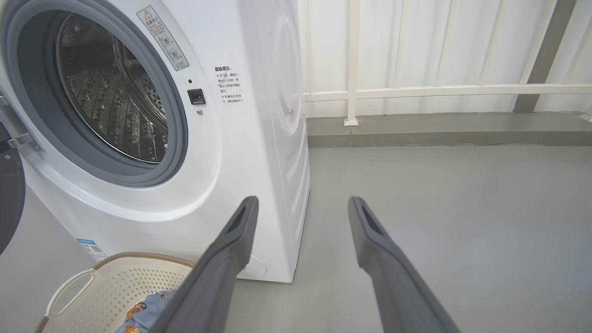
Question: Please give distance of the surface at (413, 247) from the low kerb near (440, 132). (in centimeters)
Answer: The direct distance between the surface at (413, 247) and the low kerb near (440, 132) works out to 63.2cm.

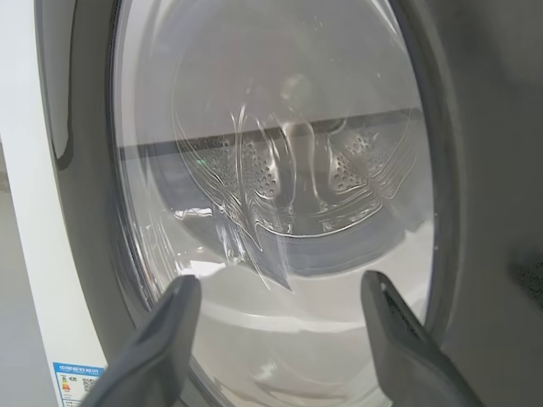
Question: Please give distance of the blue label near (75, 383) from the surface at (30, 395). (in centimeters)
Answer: The direct distance between the blue label near (75, 383) and the surface at (30, 395) works out to 14.8cm.

